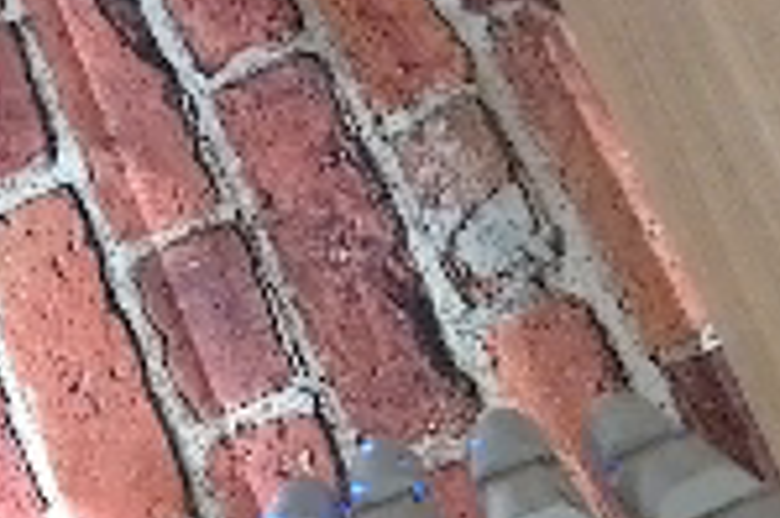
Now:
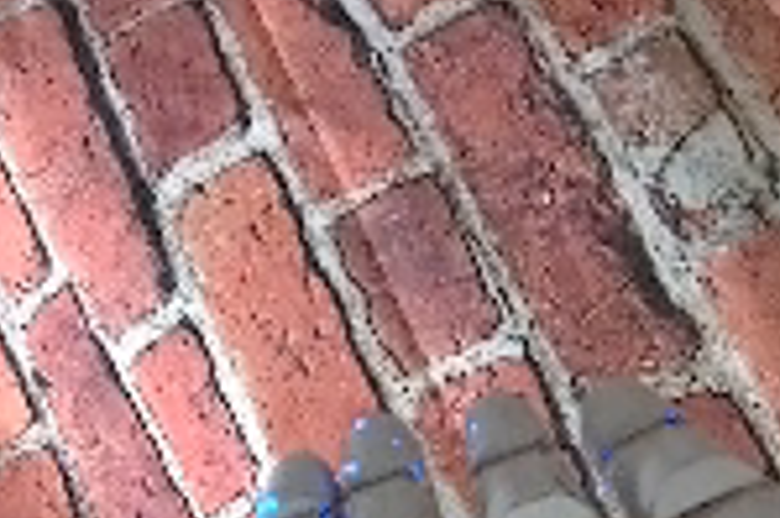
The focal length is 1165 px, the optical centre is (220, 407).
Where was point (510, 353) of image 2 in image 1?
[300, 407]
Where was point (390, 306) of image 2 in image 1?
[187, 351]
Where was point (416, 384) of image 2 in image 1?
[209, 432]
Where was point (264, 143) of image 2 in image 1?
[71, 177]
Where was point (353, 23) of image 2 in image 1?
[166, 63]
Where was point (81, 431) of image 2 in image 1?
out of view
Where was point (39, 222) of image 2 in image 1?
out of view
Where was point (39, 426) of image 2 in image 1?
out of view
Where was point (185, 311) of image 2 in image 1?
out of view
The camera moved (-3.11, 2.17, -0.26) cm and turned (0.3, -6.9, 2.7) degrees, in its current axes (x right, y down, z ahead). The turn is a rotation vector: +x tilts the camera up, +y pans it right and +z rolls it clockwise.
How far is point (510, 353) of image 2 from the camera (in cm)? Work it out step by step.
In image 1: (300, 407)
Lens distortion: small
Corrected for the turn = (300, 407) rotated by (-0.3, 6.9, -2.7) degrees = (443, 406)
Parallax in x = 443 - 510 = -67 px
Pixels from centre = 443 - 220 = 223 px
Depth = (focal length × move right - pixels from centre × move ahead) / parallax = (1165 × (-3.11) - 223 × (-0.26)) / (-67) = (-3623.15 - (-57.98)) / (-67) = -3565.17 / (-67) = 53.2 cm
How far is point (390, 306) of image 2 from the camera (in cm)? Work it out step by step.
In image 1: (187, 351)
Lens distortion: small
Corrected for the turn = (187, 351) rotated by (-0.3, 6.9, -2.7) degrees = (325, 355)
Parallax in x = 325 - 390 = -65 px
Pixels from centre = 325 - 220 = 105 px
Depth = (focal length × move right - pixels from centre × move ahead) / parallax = (1165 × (-3.11) - 105 × (-0.26)) / (-65) = (-3623.15 - (-27.3)) / (-65) = -3595.85 / (-65) = 55.3 cm
